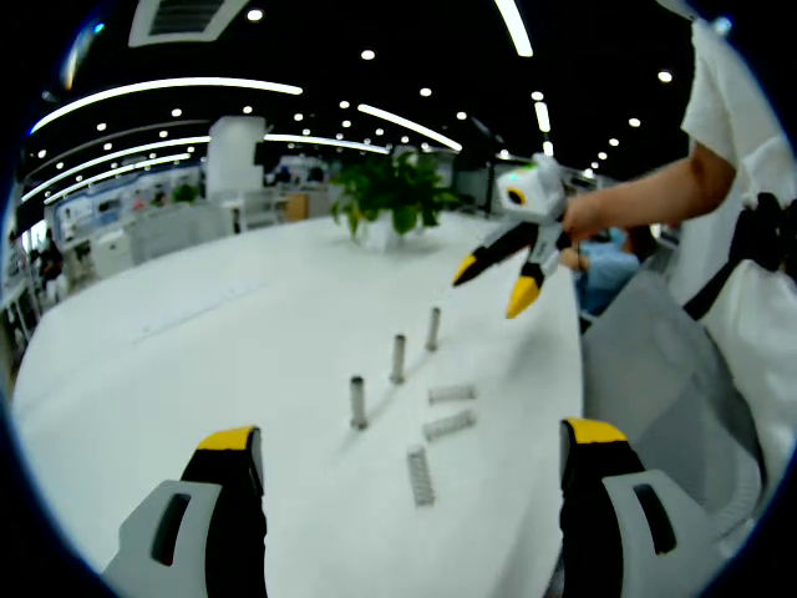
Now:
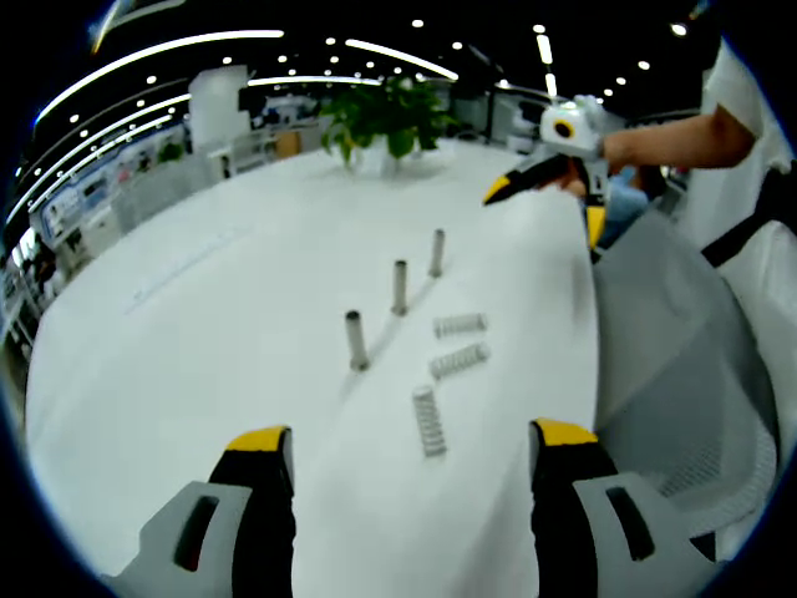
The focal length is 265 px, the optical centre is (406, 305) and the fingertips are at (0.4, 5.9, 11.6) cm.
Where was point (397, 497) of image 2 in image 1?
[389, 540]
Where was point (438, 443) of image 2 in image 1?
[428, 494]
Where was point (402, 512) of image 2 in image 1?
[393, 553]
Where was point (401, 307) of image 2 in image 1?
[399, 376]
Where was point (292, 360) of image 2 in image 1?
[296, 415]
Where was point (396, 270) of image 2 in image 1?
[396, 344]
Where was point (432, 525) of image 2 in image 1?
[421, 565]
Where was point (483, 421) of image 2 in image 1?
[470, 477]
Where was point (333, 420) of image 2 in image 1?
[331, 470]
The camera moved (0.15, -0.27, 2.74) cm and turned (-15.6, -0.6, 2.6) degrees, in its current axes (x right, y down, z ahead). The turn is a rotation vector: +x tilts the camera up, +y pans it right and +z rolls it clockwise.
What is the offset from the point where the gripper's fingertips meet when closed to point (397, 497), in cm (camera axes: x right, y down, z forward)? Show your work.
Match in image 1: (389, 540)
Lens distortion: too large to triangulate
Depth by eye ≈ 13.8 cm
Right of the camera ≈ -0.6 cm
Down from the camera ≈ 12.4 cm
From the fingertips = (right, down, depth) - fingertips = (-0.6, 12.4, 13.8) - (0.4, 5.9, 11.6) = (-1.0, 6.5, 2.2) cm
Between the fingers? no
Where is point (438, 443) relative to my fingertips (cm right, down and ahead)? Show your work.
Match in image 1: (428, 494)
Lens distortion: too large to triangulate
Depth by eye ≈ 16.8 cm
Right of the camera ≈ 2.2 cm
Down from the camera ≈ 9.8 cm
From the fingertips = (right, down, depth) - fingertips = (2.2, 9.8, 16.8) - (0.4, 5.9, 11.6) = (1.8, 3.9, 5.2) cm
Between the fingers? no
